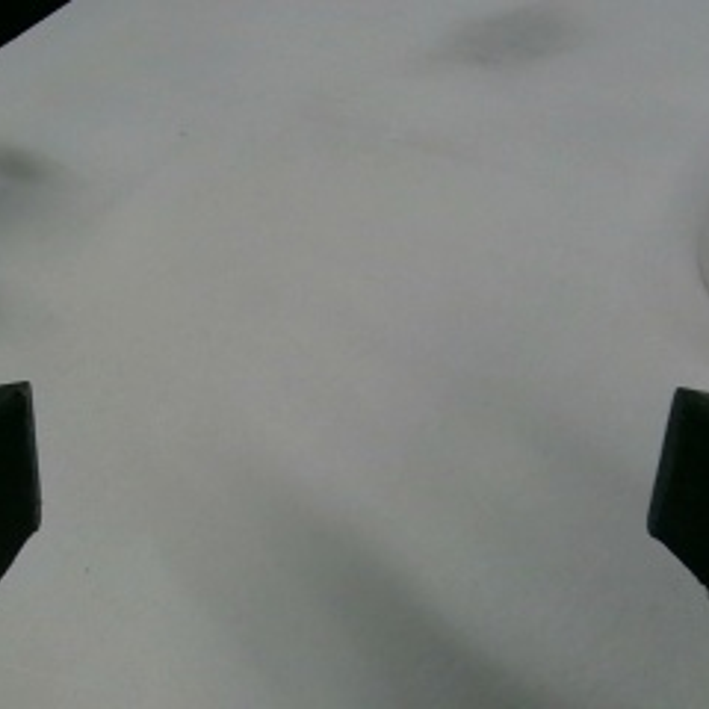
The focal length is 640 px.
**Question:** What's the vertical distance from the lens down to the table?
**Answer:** ~6.7 inches

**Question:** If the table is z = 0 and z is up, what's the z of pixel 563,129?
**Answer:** ~0.0 inches

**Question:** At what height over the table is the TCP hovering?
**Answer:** ~3.2 inches

